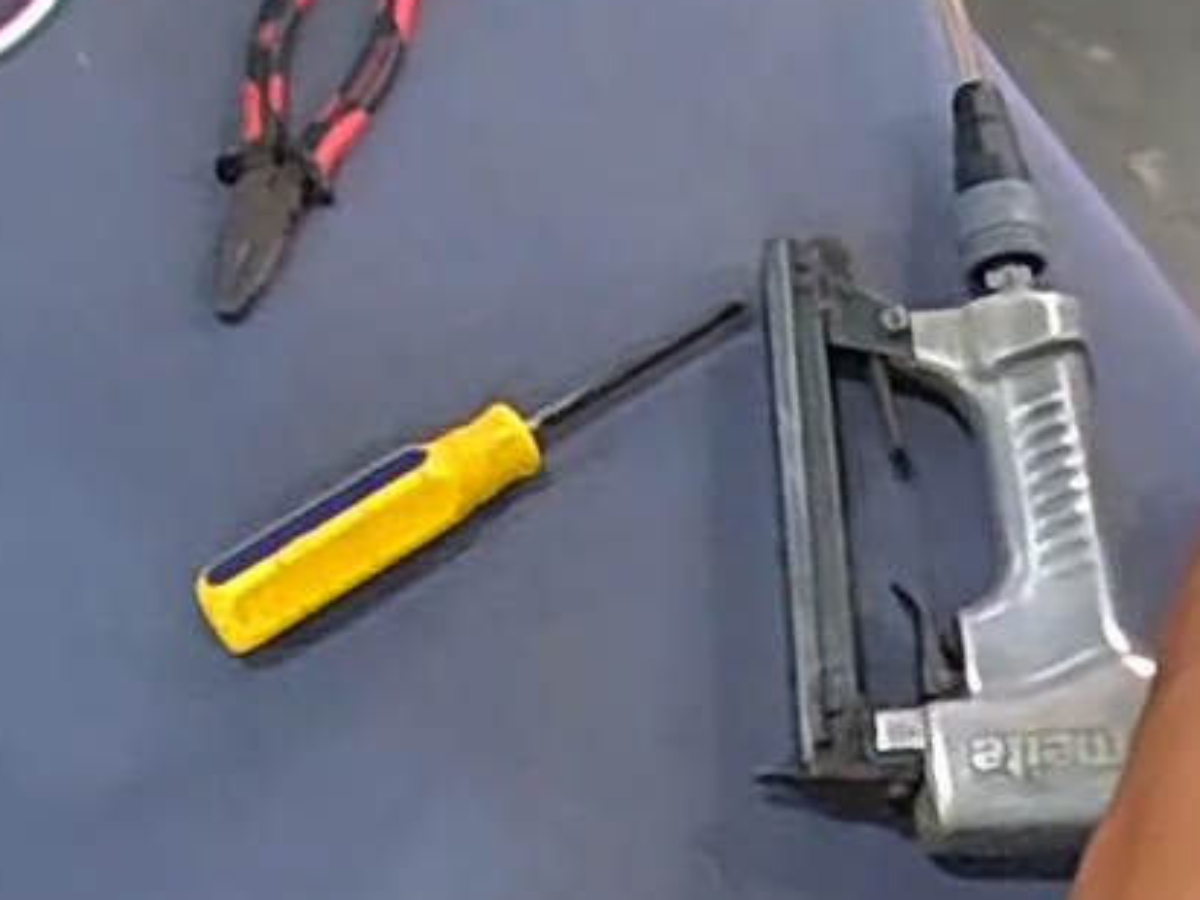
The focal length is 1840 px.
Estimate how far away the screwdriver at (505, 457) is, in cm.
58.5
